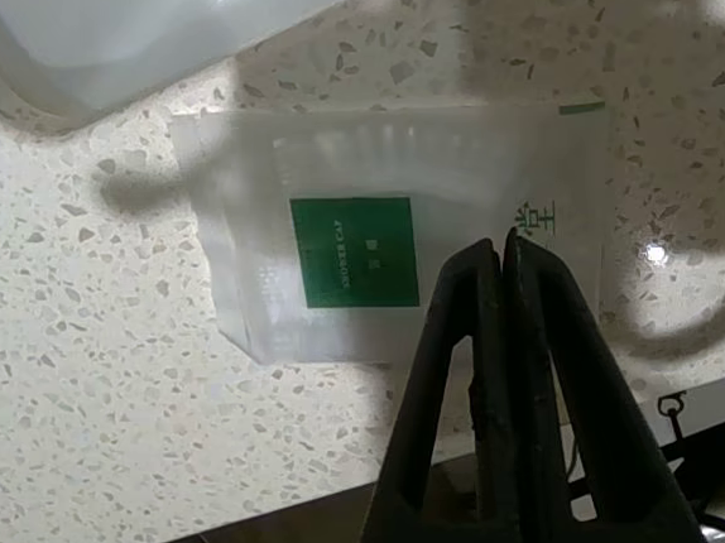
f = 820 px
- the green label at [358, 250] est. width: 1.1 in
